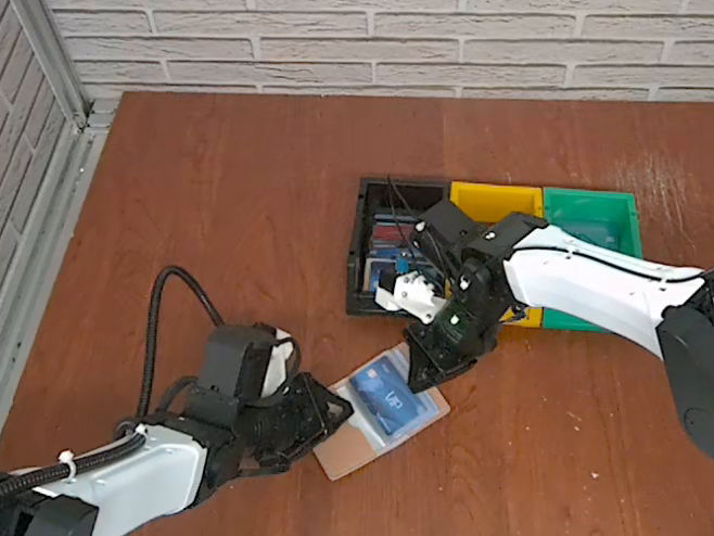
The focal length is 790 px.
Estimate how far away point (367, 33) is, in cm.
118.2
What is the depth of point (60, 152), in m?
1.228
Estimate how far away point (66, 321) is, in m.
0.998
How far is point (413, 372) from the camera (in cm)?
89.9
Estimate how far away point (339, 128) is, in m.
1.226
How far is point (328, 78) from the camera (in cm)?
125.0
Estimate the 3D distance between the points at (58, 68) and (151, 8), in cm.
17.5
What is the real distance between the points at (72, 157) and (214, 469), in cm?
72.4
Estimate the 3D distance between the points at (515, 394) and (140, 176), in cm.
62.3
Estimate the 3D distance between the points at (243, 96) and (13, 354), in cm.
50.2
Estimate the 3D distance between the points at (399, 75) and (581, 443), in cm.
61.7
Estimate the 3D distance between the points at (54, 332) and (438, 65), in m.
0.661
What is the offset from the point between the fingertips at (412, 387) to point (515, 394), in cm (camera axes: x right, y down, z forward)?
12.4, 1.5, 2.8
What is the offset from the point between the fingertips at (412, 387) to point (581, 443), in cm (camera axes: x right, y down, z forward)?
19.5, 6.2, -0.7
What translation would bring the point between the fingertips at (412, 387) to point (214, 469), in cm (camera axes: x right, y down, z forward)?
-16.6, 0.5, -25.1
